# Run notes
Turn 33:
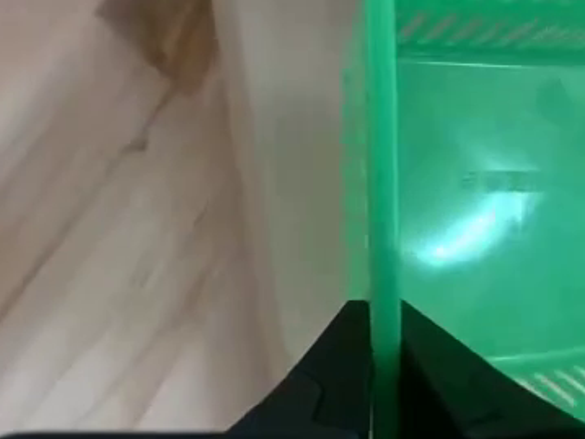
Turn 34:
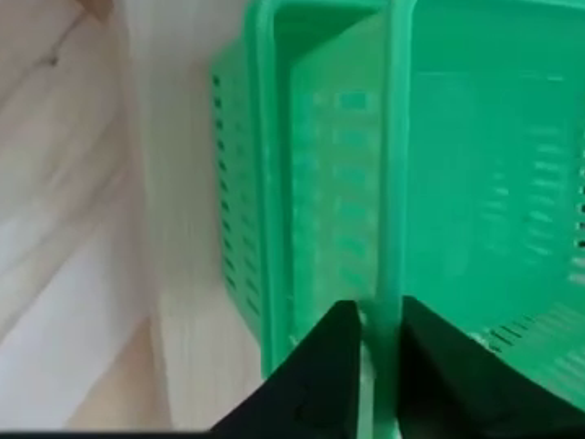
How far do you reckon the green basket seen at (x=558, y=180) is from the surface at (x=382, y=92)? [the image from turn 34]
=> They're about 16.2 cm apart.
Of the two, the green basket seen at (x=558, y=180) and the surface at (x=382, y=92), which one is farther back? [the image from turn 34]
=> Looks like the green basket seen at (x=558, y=180).
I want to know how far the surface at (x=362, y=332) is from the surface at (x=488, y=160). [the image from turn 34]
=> Close to 14.1 cm.
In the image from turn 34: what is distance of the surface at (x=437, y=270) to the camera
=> Close to 20.4 cm.
